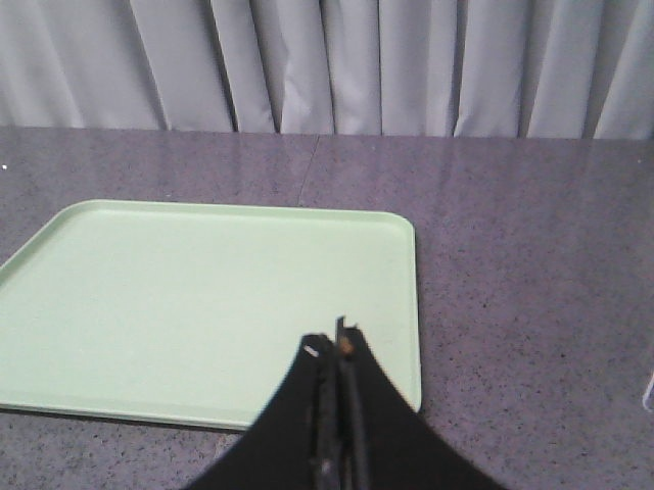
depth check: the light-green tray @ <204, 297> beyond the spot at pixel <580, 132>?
no
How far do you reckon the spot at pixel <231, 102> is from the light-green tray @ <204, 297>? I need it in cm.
Around 41.1cm.
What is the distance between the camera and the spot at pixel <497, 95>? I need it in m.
0.696m.
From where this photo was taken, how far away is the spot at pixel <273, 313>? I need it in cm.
Its depth is about 41.7cm.
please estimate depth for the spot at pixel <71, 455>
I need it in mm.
It's about 321mm away.
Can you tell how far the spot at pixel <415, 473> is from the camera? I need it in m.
Around 0.063m.
